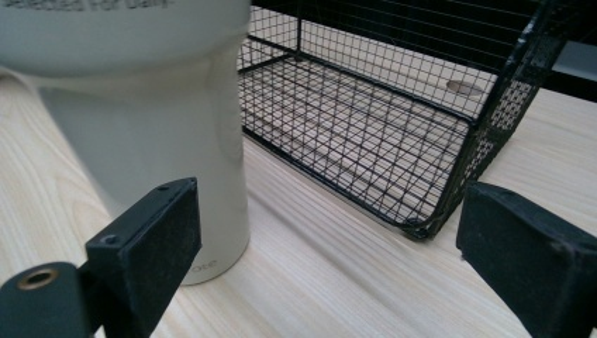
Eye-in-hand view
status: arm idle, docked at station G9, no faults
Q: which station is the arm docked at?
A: station G9
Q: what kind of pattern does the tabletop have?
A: It has a pale, streaky wood grain.
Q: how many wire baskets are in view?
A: just one
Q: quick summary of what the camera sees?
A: A light grey tumbler-like container and a black wire mesh basket sit on a light wood surface, with two black gripper fingers in the foreground.
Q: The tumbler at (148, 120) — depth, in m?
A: 0.116m.
